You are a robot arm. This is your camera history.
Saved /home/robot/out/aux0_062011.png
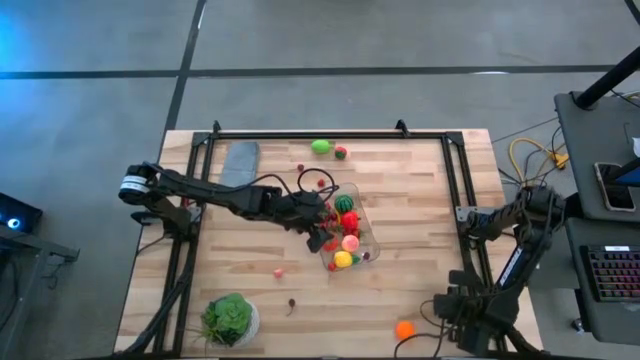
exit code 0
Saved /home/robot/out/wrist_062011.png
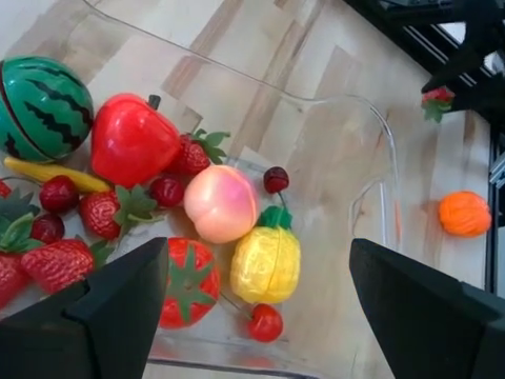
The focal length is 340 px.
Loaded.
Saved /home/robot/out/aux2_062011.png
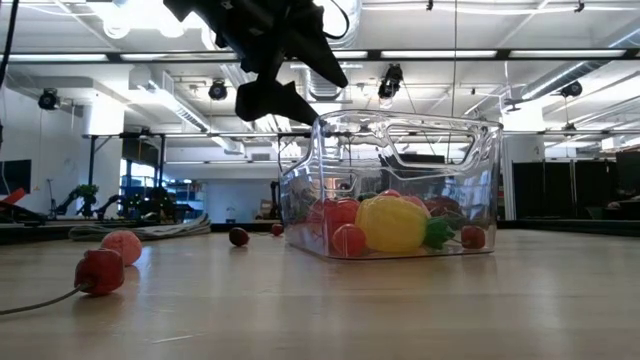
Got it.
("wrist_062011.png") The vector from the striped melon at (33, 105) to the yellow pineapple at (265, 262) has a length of 16.6 centimeters.
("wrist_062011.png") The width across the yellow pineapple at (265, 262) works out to 4.7 centimeters.
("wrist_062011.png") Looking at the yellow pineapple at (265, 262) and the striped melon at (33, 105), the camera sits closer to the striped melon.
